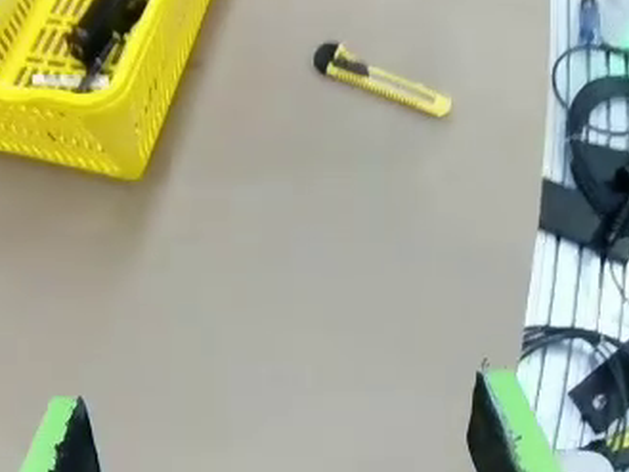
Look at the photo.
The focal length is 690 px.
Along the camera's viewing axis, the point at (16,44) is 67cm out.
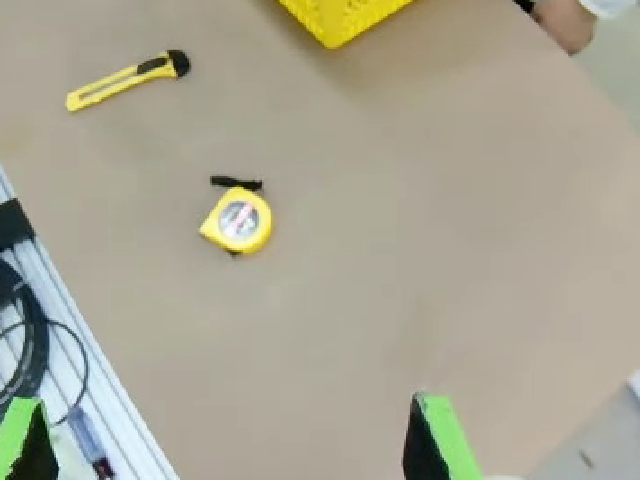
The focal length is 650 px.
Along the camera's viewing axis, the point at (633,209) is 64cm out.
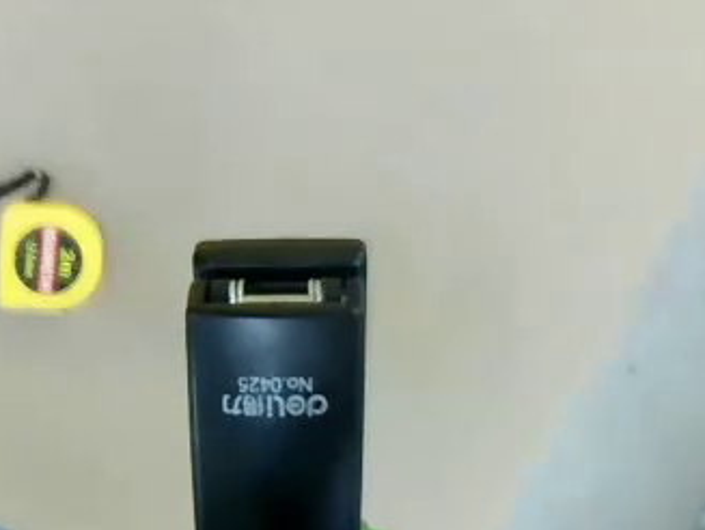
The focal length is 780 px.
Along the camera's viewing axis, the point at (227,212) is 44cm out.
